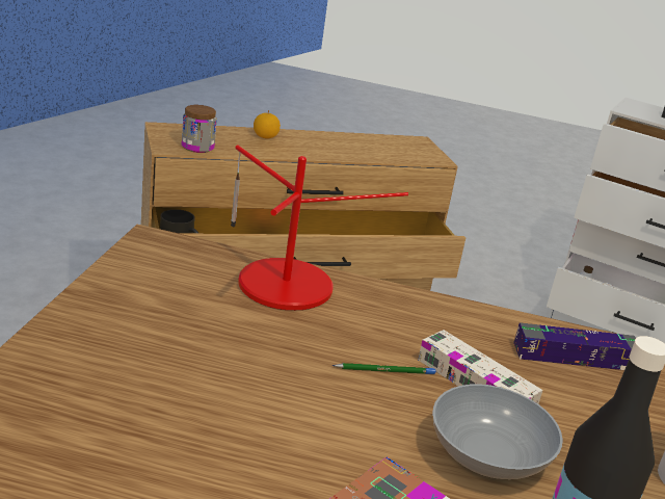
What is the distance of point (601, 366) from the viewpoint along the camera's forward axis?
1236 mm

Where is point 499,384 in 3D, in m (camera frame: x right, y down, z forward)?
(0.224, 0.181, 1.097)

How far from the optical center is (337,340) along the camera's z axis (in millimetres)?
1207

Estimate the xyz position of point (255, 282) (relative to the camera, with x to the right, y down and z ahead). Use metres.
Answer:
(-0.121, 0.051, 1.298)

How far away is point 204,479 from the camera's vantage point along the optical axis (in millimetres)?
918

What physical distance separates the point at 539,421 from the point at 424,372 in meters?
0.18

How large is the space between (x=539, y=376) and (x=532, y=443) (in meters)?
0.18

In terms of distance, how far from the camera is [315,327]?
4.032 feet

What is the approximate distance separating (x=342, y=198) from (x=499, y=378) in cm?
37.0

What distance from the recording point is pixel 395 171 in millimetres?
2209

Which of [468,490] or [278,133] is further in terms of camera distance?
[278,133]

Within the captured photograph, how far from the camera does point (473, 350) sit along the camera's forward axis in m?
1.16

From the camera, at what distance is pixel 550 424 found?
1.02 metres

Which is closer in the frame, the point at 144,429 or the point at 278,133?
the point at 144,429

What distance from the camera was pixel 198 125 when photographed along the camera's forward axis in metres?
2.04

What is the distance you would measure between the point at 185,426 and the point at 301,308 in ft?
1.06

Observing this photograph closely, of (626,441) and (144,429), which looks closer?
(626,441)
